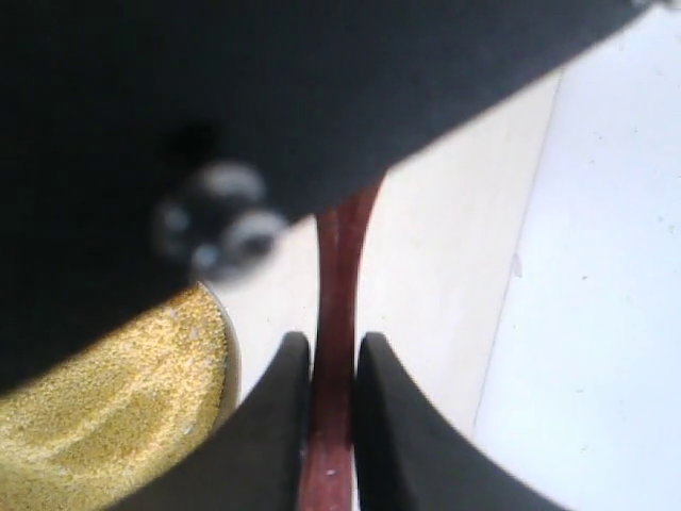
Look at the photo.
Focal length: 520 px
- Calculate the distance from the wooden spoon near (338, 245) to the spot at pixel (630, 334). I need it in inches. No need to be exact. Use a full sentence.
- distance from the wooden spoon near (338, 245) to the spot at pixel (630, 334) is roughly 16 inches
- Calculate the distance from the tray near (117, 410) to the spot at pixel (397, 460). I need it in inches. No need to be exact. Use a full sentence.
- distance from the tray near (117, 410) to the spot at pixel (397, 460) is roughly 7 inches
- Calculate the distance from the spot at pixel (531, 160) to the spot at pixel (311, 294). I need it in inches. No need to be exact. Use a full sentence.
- distance from the spot at pixel (531, 160) to the spot at pixel (311, 294) is roughly 10 inches
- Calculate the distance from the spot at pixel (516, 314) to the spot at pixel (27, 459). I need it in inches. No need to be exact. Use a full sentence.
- distance from the spot at pixel (516, 314) to the spot at pixel (27, 459) is roughly 16 inches
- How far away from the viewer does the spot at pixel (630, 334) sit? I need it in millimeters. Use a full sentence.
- Measured from the camera, the spot at pixel (630, 334) is 423 millimeters away.
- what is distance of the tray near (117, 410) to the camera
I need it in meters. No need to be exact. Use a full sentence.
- The z-distance from the camera to the tray near (117, 410) is 0.22 meters.
